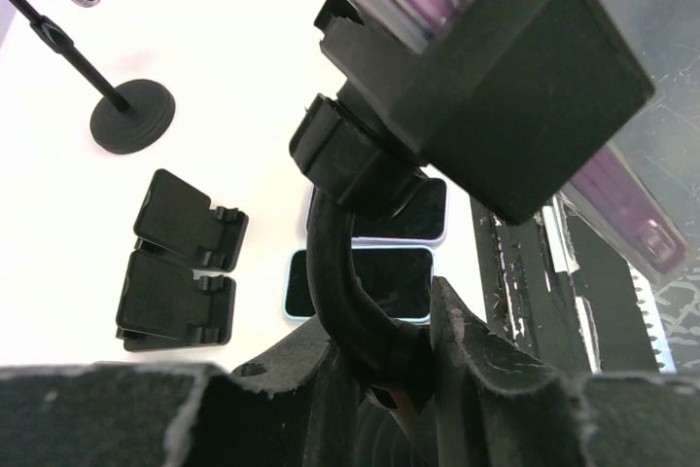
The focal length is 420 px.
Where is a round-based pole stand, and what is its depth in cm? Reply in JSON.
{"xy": [125, 130], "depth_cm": 53.4}
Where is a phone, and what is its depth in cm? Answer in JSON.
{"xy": [395, 268], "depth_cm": 41.0}
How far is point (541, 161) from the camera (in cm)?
7.8
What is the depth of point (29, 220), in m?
0.518
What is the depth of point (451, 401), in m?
0.084
